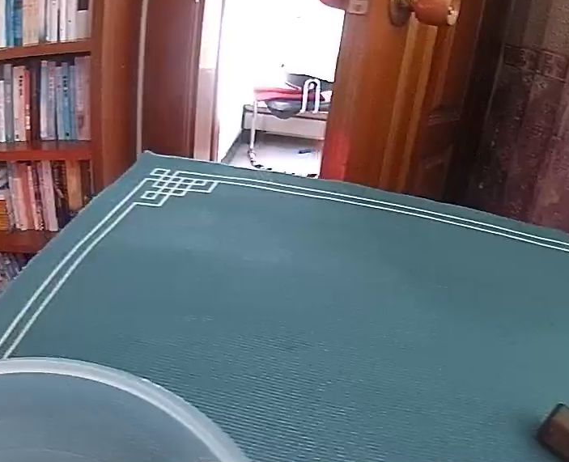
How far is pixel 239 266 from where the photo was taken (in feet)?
1.180

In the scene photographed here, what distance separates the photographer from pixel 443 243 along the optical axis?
428mm

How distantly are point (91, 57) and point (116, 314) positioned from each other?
0.859m

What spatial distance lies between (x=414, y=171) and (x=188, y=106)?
0.654m

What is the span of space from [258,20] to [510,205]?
3198mm

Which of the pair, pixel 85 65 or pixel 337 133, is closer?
pixel 337 133

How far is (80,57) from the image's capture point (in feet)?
3.429

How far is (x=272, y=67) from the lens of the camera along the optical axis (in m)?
3.154

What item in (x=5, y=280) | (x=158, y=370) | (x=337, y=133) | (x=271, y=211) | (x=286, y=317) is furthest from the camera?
(x=5, y=280)

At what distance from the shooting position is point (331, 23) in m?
3.746

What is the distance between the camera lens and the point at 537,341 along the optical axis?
31.4 centimetres

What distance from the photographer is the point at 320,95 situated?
2.841 meters

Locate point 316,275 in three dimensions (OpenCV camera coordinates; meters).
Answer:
(0.023, 0.032, 0.357)

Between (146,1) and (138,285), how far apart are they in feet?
3.413

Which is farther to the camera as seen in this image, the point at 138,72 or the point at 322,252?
the point at 138,72

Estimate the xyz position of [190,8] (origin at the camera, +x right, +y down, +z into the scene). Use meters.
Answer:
(-0.230, -0.563, 1.136)

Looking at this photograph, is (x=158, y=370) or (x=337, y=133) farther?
(x=337, y=133)

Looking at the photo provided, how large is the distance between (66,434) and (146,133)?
1.155 m

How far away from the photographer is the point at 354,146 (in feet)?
2.043

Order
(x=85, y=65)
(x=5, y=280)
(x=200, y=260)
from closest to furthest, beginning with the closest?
(x=200, y=260) → (x=85, y=65) → (x=5, y=280)

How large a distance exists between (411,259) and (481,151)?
2.348 feet

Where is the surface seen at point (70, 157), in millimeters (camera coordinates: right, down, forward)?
(-499, -195, 1097)

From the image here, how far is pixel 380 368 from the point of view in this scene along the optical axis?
0.905ft
